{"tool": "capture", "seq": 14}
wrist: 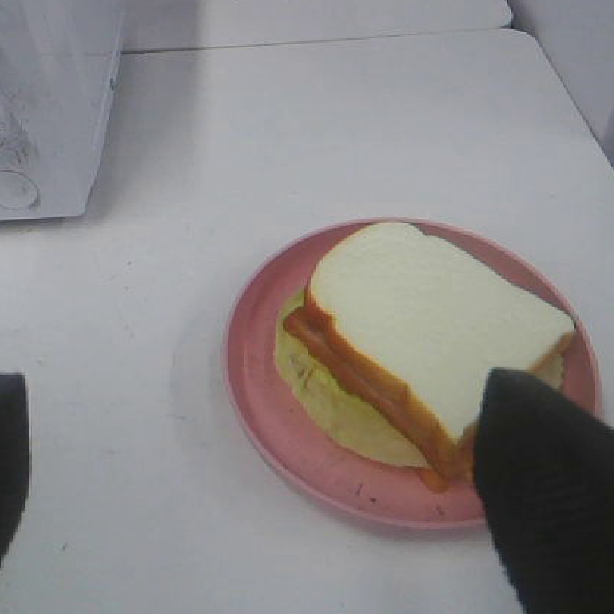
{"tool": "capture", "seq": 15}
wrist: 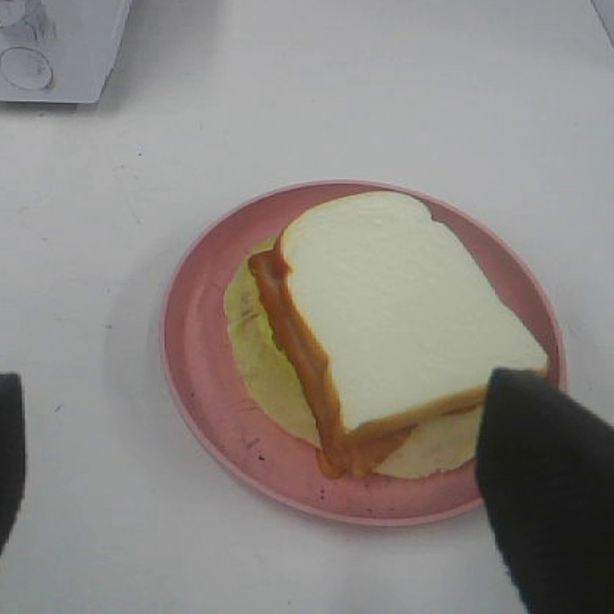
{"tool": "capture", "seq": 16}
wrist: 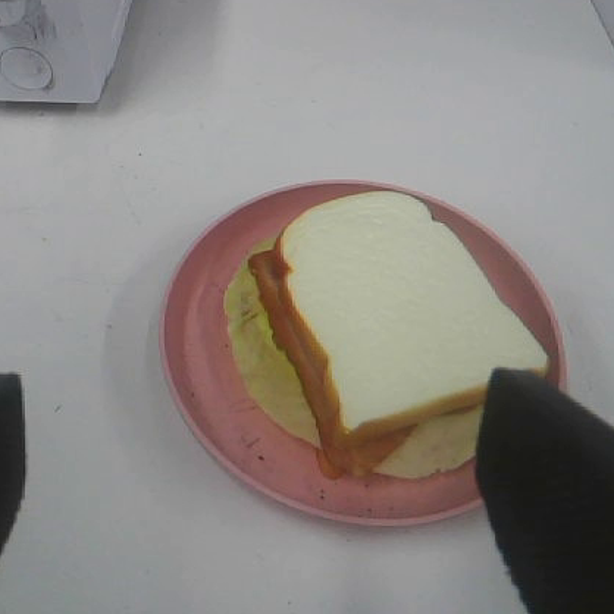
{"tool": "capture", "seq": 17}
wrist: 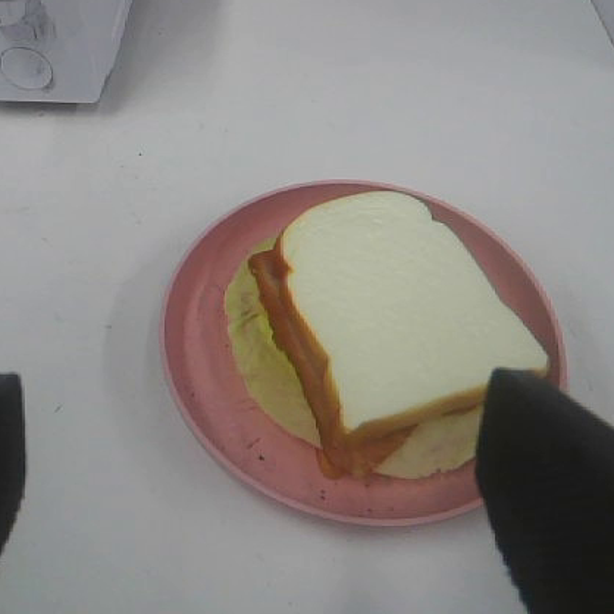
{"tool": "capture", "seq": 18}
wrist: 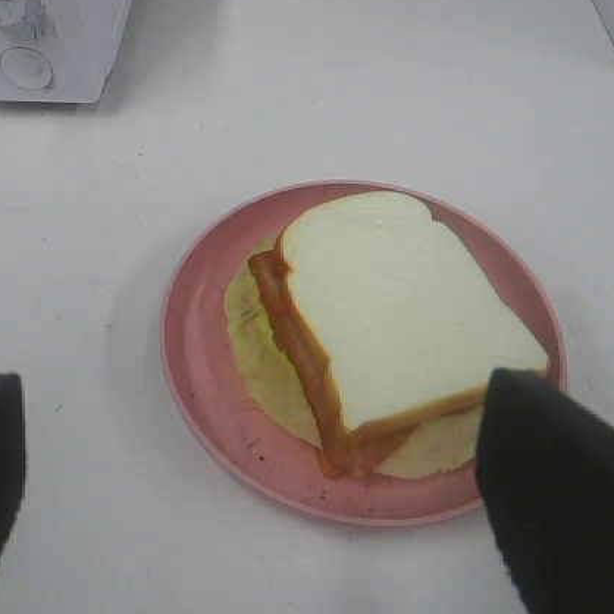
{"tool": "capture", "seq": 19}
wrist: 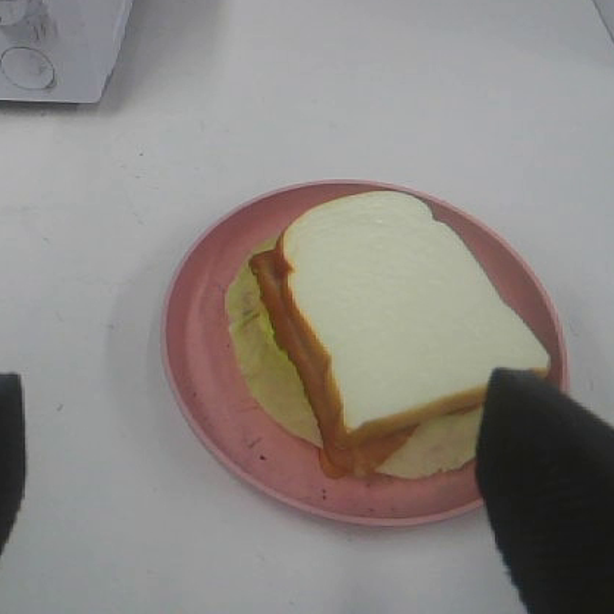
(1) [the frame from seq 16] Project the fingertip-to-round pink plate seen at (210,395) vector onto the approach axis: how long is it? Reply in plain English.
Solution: Around 229 mm forward.
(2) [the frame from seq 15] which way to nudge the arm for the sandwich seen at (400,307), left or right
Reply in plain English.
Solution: That's right.
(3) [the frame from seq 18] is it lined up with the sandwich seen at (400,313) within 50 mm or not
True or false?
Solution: False
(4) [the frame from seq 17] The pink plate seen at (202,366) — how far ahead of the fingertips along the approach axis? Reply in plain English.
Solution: The pink plate seen at (202,366) is 242 mm ahead.
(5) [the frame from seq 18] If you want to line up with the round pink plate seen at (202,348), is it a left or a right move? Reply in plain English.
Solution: The answer is left.
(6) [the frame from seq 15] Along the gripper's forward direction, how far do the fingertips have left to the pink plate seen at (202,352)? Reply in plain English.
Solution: 252 mm.
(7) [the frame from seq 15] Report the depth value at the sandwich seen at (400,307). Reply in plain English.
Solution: It's roughly 367 mm from the lens.
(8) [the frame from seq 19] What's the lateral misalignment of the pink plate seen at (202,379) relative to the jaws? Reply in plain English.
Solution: 22 mm to the left or so.
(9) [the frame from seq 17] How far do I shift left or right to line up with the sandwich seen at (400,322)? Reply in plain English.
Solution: Maybe 77 mm to the right.
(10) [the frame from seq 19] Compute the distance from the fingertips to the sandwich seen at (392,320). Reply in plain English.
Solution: Estimated at 252 mm.
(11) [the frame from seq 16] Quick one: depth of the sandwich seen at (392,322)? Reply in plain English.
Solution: About 362 mm from the camera.
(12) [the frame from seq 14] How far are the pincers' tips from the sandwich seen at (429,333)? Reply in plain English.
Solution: Estimated at 298 mm.
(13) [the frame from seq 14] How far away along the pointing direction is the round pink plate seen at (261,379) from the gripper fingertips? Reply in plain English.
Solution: About 273 mm along the axis.
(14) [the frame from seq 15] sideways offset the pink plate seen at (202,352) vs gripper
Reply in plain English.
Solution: 23 mm to the left, roughly.
